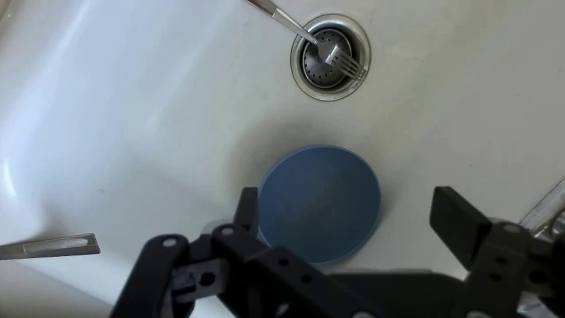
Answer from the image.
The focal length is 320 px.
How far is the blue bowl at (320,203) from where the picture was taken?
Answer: 48.1 centimeters
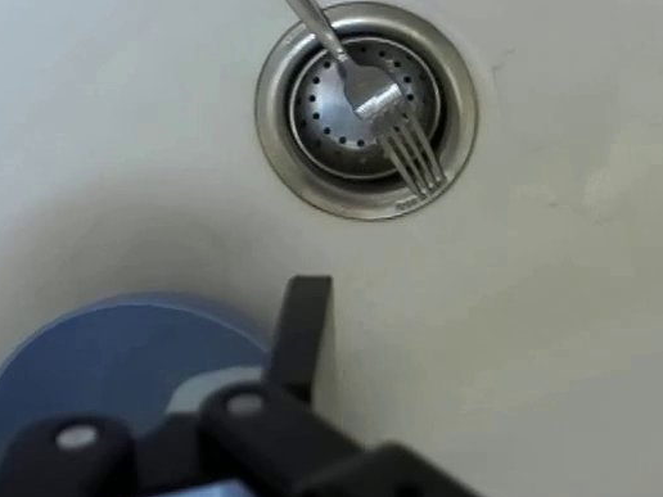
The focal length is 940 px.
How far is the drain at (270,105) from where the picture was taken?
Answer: 48.7 centimeters
